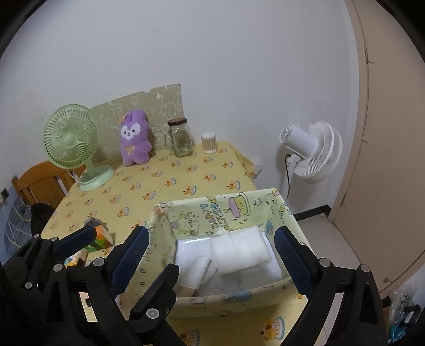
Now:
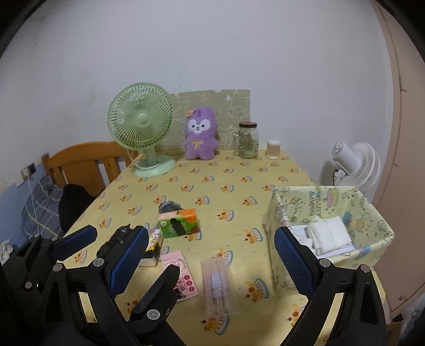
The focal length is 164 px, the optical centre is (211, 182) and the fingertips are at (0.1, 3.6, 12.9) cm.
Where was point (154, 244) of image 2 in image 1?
[77, 260]
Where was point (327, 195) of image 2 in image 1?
[230, 205]
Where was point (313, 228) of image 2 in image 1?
[212, 244]
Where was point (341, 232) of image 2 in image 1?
[254, 247]
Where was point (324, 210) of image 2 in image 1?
[232, 221]
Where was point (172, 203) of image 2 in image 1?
[94, 219]
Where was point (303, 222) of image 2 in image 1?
[207, 235]
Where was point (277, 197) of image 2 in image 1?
[152, 217]
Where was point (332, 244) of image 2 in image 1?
[235, 264]
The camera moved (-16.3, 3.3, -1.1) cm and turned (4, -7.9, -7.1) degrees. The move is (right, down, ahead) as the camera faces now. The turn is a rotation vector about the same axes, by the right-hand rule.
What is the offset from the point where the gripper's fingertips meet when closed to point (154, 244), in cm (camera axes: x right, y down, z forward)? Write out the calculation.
In image 1: (77, 260)
Lens distortion: too large to triangulate
Depth by eye ~ 26.2 cm
Right of the camera ~ -10.0 cm
Down from the camera ~ 11.0 cm
From the fingertips = (right, down, depth) - fingertips = (-10.0, 11.0, 26.2) - (0.1, 3.6, 12.9) = (-10.1, 7.4, 13.3) cm
Between the fingers? no
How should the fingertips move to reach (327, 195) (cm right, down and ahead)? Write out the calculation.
In image 1: (230, 205)
Lens distortion: too large to triangulate
Depth by eye ~ 25.2 cm
Right of the camera ~ 22.0 cm
Down from the camera ~ 2.5 cm
From the fingertips = (right, down, depth) - fingertips = (22.0, 2.5, 25.2) - (0.1, 3.6, 12.9) = (21.9, -1.1, 12.3) cm
Between the fingers? no
